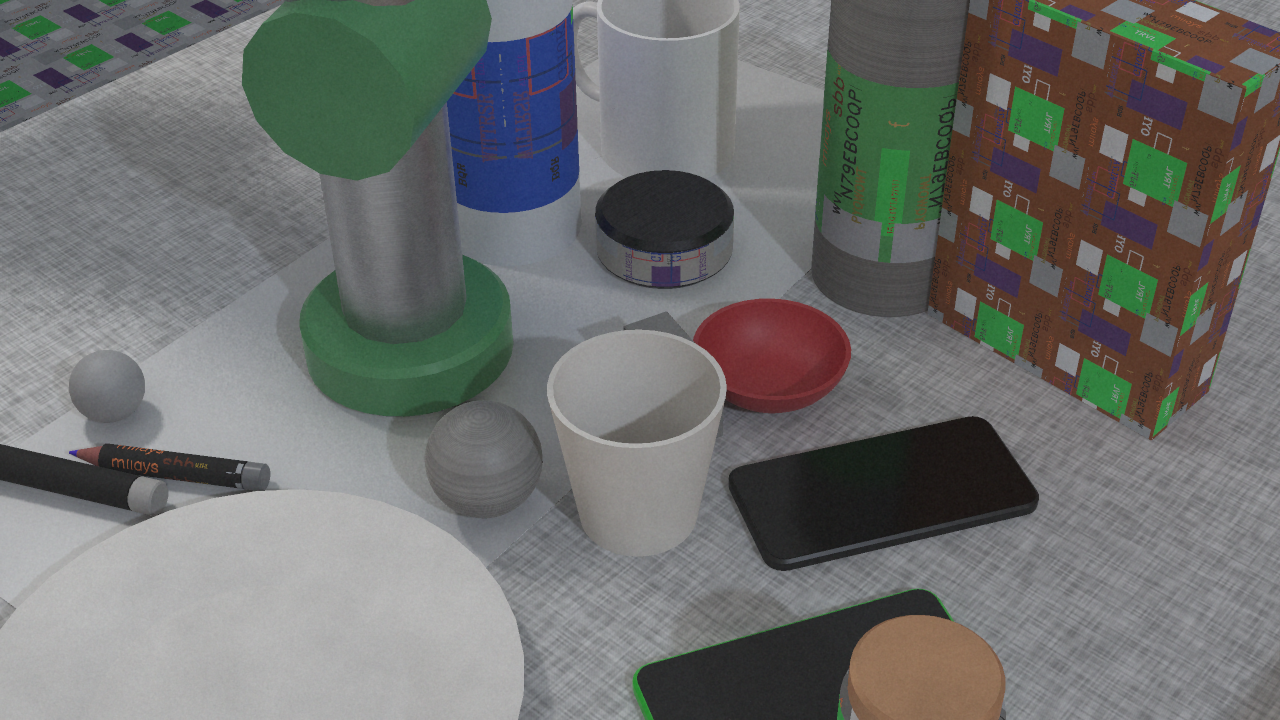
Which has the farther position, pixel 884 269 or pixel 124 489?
pixel 884 269

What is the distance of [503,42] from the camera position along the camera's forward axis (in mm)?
885

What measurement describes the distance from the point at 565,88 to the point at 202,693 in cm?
40.2

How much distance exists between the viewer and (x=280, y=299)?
0.961 meters

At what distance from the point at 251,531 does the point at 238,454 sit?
0.073 m

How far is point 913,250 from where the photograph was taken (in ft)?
2.991

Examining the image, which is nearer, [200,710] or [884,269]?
[200,710]

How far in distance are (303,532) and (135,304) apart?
24.4 cm

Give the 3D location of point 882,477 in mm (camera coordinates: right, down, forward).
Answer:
(126, 61, 829)

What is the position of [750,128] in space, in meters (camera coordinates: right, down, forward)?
(0.077, -0.160, 1.103)

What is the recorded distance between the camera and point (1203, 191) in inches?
29.96

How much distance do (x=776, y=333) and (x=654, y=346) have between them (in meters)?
0.135

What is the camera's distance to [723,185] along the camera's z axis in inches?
41.34

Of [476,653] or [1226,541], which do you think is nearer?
[476,653]

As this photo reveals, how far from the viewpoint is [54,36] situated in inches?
103.86

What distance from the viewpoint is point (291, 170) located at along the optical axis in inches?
42.12

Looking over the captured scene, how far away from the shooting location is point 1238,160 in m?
0.754
